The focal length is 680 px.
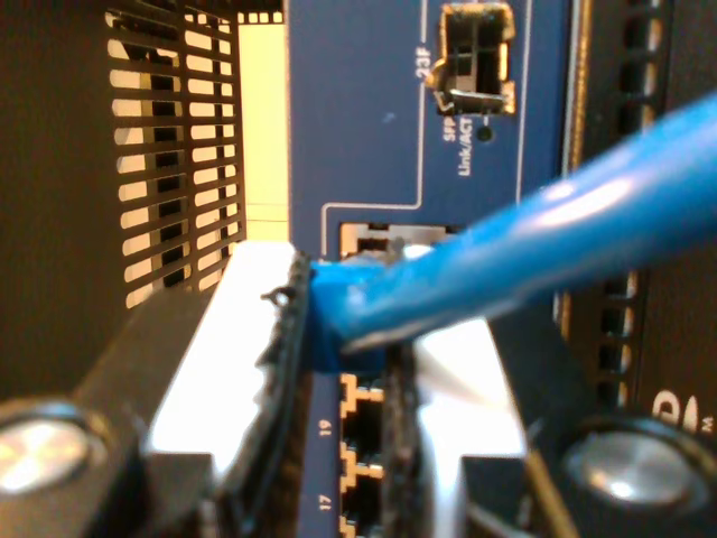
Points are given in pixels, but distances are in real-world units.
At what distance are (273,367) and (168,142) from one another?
1.146 ft

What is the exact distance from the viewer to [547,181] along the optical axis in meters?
0.108

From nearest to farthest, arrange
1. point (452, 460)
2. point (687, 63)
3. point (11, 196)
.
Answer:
point (452, 460) < point (687, 63) < point (11, 196)

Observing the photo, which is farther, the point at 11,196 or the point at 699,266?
the point at 11,196

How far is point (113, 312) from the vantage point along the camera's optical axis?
1.129 ft

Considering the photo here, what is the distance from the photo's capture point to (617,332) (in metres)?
0.102

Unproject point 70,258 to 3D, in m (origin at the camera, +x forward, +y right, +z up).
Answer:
(0.307, -0.132, 0.004)

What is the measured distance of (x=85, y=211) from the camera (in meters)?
0.317

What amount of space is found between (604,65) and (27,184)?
0.819ft

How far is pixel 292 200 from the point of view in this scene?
0.381ft

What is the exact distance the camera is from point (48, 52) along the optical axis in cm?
28.8

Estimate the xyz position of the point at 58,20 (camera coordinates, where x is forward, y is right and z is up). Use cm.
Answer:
(29.4, -13.2, 10.5)

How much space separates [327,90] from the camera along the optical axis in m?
0.111

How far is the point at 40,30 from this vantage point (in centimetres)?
28.2

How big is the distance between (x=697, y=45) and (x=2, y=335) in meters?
0.261

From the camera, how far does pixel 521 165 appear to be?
108 millimetres

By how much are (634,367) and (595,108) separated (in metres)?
0.038

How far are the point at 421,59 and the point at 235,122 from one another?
426 millimetres

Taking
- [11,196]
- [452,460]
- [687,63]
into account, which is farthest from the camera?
[11,196]

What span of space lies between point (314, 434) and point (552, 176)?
6.0cm

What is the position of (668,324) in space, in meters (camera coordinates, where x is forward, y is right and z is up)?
(0.099, 0.044, -0.008)
